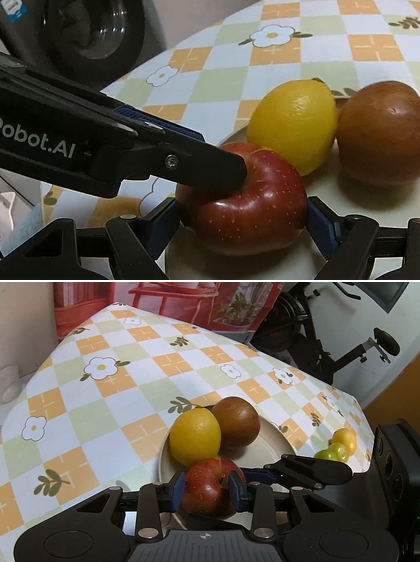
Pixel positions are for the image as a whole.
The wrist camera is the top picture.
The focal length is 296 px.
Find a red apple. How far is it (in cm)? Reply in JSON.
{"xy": [244, 200], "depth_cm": 12.0}
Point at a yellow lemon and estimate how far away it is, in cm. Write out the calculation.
Pixel: (293, 120)
Endpoints: (263, 97), (333, 142)
Size in pixels = √((333 − 263)² + (142 − 97)²) = 83 px
Real size ≈ 5.1 cm
Depth = focal length × real size / size in pixels = 296 × 5.1 / 83 = 18.2 cm
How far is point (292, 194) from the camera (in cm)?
12.6
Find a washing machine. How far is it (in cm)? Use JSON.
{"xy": [90, 7], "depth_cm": 95.1}
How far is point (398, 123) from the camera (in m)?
0.140
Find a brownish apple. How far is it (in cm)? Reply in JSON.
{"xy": [386, 134], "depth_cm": 14.2}
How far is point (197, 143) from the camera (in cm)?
11.1
